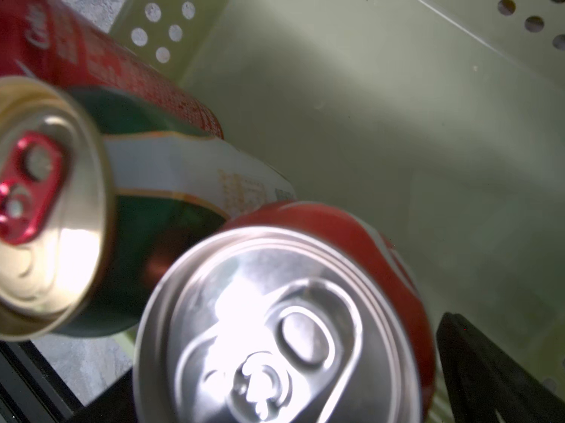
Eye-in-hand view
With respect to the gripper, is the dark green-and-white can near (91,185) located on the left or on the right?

left

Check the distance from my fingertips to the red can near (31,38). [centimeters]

13.4 centimeters

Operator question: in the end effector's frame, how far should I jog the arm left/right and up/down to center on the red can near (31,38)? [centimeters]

8.5 centimeters to the left, 10.0 centimeters up

